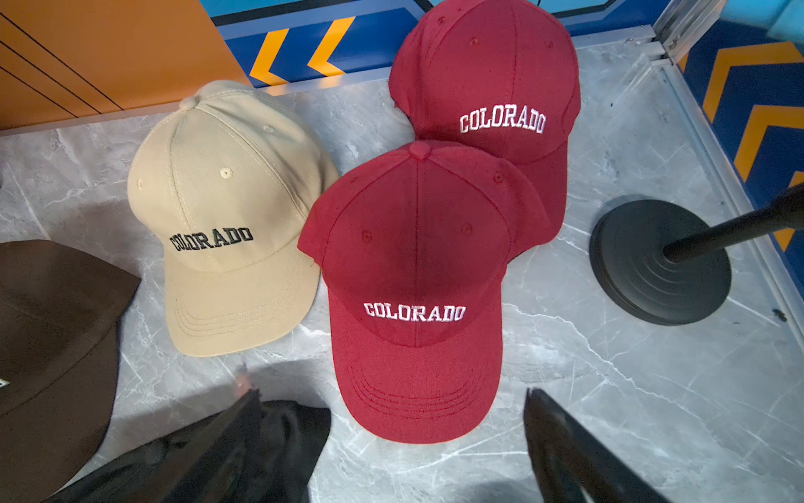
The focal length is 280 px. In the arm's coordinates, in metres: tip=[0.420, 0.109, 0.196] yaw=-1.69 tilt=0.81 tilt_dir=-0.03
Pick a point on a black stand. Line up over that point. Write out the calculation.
Black stand: at (660, 261)
Spot straight below the gripper: (411, 375)
Error right in the picture ≈ 0.230 m
Error up in the picture ≈ 0.093 m
Picture right, in the arm's axes = (cos(yaw), sin(yaw)) = (cos(-1.69), sin(-1.69)) = (-0.119, -0.993)
Picture up, in the arm's axes = (-sin(yaw), cos(yaw)) = (0.993, -0.119)
Move = error right · picture right + error up · picture up = 0.230 · (-0.119, -0.993) + 0.093 · (0.993, -0.119) = (0.065, -0.239) m
Goal = tip + move = (0.420, 0.109) + (0.065, -0.239) = (0.485, -0.130) m
Length of the move = √(0.065² + (-0.239)²) = 0.248 m
Already lined up (within 0.02 m)? 0.248 ≥ 0.02, so no
